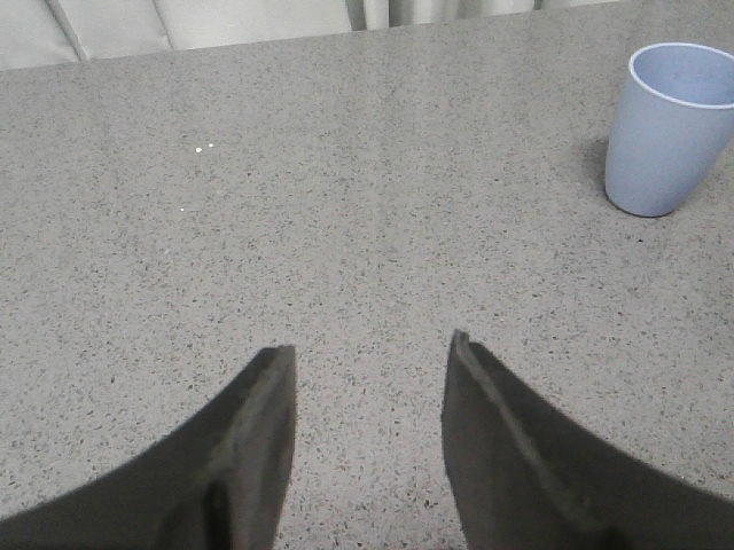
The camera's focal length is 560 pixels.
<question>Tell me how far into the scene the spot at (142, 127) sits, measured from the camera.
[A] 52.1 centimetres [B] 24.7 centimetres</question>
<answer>A</answer>
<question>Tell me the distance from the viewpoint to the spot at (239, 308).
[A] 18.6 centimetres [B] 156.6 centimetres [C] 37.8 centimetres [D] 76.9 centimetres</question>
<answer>C</answer>
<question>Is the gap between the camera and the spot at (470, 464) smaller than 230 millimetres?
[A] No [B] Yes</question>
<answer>B</answer>
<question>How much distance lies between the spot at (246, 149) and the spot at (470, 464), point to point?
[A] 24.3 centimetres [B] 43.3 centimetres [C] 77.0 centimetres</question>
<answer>B</answer>
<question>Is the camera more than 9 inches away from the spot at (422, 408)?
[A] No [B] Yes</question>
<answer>B</answer>
